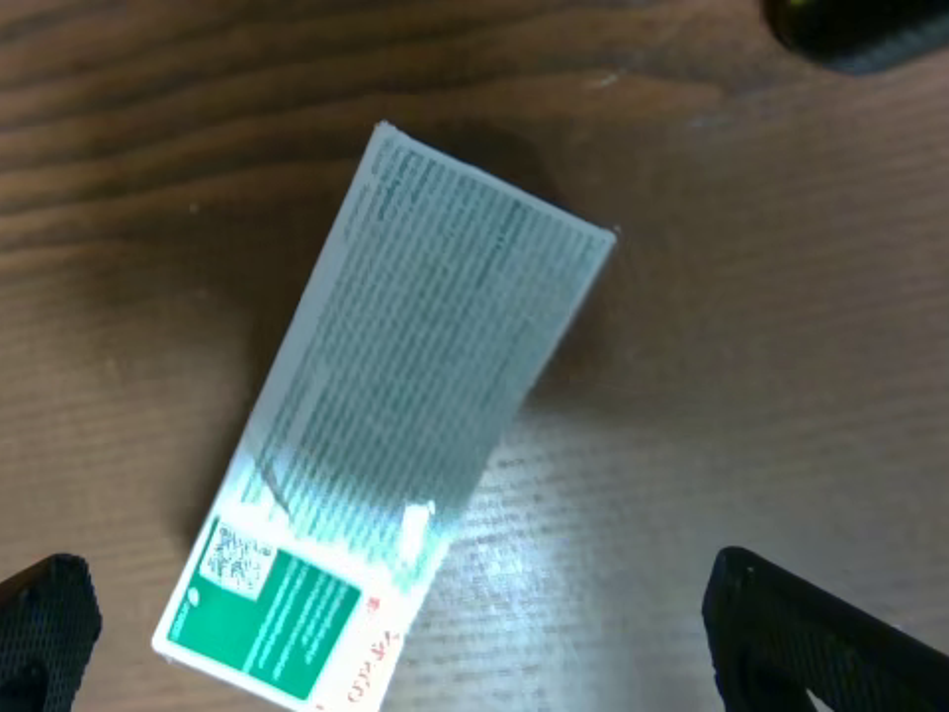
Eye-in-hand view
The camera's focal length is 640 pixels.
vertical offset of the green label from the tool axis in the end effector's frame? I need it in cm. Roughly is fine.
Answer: down by 4 centimetres
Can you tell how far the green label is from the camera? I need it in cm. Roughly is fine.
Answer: 14 centimetres
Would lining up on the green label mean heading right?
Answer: no
